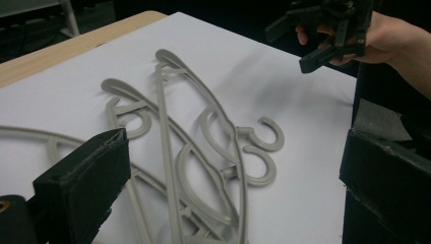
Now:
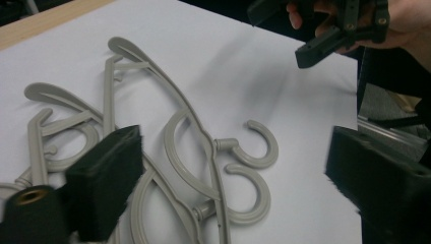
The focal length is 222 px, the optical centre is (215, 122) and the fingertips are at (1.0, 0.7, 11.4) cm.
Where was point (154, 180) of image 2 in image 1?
[192, 150]
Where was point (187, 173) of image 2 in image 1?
[217, 145]
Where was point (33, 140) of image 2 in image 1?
[110, 116]
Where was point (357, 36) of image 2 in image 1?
[344, 50]
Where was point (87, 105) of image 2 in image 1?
[144, 96]
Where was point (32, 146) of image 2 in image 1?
[110, 120]
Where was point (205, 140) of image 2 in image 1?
[229, 127]
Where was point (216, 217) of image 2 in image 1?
[237, 176]
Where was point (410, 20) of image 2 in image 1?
[388, 42]
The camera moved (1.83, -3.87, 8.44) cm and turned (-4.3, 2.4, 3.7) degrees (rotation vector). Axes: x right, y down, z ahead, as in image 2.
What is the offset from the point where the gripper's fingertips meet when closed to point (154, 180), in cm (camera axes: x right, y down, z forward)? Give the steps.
In image 1: (192, 150)
Lens distortion: small
Without the rotation = (192, 150) rotated by (4.3, -2.4, -3.7) degrees = (184, 135)
Shift in y = 135 - 180 = -45 px
Pixels from centre = 135 - 122 = 13 px
Depth = (focal length * move down - pixels from centre * move ahead) / shift = (222 * (-3.87) - 13 * 8.44) / (-45) = (-859.14 - 109.72) / (-45) = -968.86 / (-45) = 21.5 cm
Right of the camera = (x - centre x) * depth / focal length = (154 - 215) * 21.5 / 222 = -5.9 cm
Down from the camera = (y - centre y) * depth / focal length = (180 - 122) * 21.5 / 222 = 5.6 cm
Offset = (right, down, depth) - fingertips = (-5.9, 5.6, 21.5) - (1.0, 0.7, 11.4) = (-6.9, 4.9, 10.1) cm
Between the fingers? no
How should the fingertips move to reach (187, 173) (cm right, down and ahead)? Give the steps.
In image 1: (217, 145)
Lens distortion: small
Without the rotation = (217, 145) rotated by (4.3, -2.4, -3.7) degrees = (209, 128)
Shift in y = 128 - 173 = -45 px
Pixels from centre = 128 - 122 = 6 px
Depth = (focal length * move down - pixels from centre * move ahead) / shift = (222 * (-3.87) - 6 * 8.44) / (-45) = (-859.14 - 50.64) / (-45) = -909.78 / (-45) = 20.2 cm
Right of the camera = (x - centre x) * depth / focal length = (187 - 215) * 20.2 / 222 = -2.5 cm
Down from the camera = (y - centre y) * depth / focal length = (173 - 122) * 20.2 / 222 = 4.6 cm
Offset = (right, down, depth) - fingertips = (-2.5, 4.6, 20.2) - (1.0, 0.7, 11.4) = (-3.5, 3.9, 8.8) cm
Between the fingers? no
